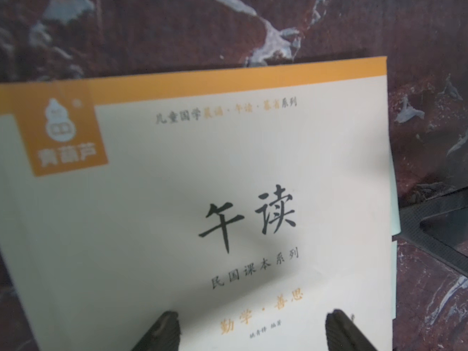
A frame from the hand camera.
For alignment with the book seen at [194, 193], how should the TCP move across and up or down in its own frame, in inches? It's 0.9 in to the left and 1.7 in up.
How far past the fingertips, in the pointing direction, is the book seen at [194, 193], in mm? Approx. 19 mm.
